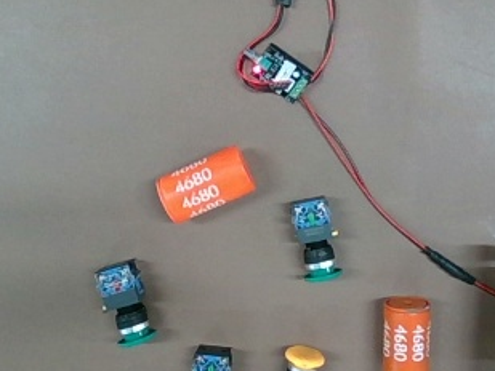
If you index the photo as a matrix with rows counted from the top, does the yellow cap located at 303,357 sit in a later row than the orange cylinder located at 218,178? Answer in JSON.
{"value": "yes"}
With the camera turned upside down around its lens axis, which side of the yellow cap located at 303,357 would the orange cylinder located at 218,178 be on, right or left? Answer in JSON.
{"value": "right"}
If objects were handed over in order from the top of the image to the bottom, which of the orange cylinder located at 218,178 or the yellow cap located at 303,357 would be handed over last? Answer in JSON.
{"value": "the yellow cap"}
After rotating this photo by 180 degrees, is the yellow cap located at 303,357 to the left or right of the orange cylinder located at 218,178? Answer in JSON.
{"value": "left"}
